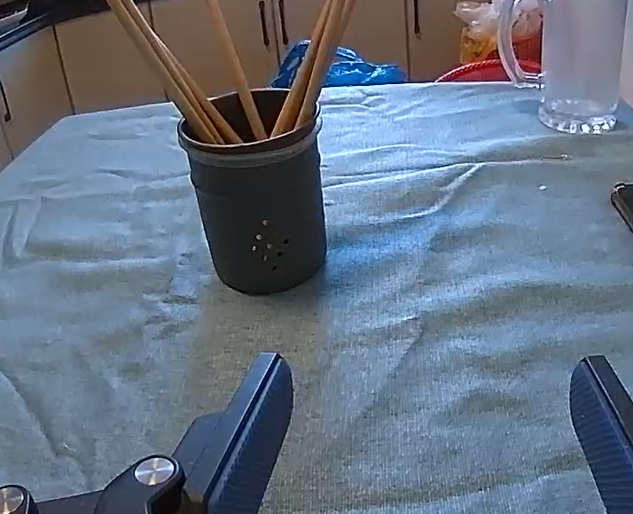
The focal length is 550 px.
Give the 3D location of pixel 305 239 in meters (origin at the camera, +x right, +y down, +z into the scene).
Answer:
(-0.007, -0.010, 0.328)

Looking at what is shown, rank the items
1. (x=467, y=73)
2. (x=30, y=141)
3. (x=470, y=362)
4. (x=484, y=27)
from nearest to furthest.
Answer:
(x=470, y=362), (x=467, y=73), (x=484, y=27), (x=30, y=141)

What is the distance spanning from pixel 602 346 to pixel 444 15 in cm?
134.0

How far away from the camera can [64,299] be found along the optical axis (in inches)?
14.02

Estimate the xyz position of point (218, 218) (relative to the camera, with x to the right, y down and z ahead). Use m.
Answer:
(-0.057, -0.021, 0.312)

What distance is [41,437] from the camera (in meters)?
0.26

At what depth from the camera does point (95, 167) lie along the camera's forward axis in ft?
1.73

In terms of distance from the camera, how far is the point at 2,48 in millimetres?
1263

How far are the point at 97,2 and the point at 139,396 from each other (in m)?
1.56

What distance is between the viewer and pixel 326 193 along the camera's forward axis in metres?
0.42

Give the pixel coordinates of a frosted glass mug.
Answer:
(581,51)

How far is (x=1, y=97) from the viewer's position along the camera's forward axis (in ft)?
4.21

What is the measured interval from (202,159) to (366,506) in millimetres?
191

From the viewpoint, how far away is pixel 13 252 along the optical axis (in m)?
0.42

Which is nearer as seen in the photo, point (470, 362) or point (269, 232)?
point (470, 362)

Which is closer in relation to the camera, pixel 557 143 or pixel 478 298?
pixel 478 298

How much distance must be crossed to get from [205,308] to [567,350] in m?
0.21

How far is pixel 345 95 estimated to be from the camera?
0.59m
